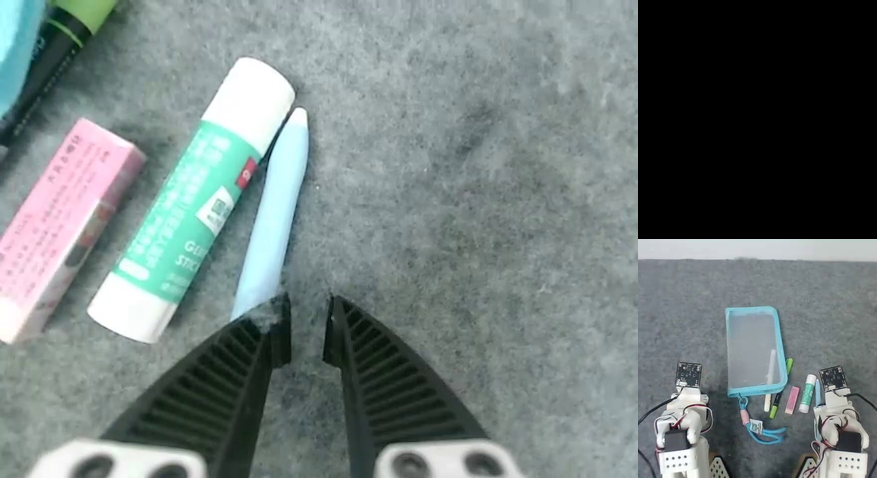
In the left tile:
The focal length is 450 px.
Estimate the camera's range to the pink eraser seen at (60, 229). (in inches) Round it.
~5 inches
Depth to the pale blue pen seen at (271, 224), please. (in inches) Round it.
~5 inches
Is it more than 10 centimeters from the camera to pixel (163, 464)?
no
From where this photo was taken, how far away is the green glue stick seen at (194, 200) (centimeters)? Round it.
~12 centimeters
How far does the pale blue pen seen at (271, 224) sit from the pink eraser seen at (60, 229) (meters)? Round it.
~0.05 meters
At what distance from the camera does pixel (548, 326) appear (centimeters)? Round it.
~15 centimeters
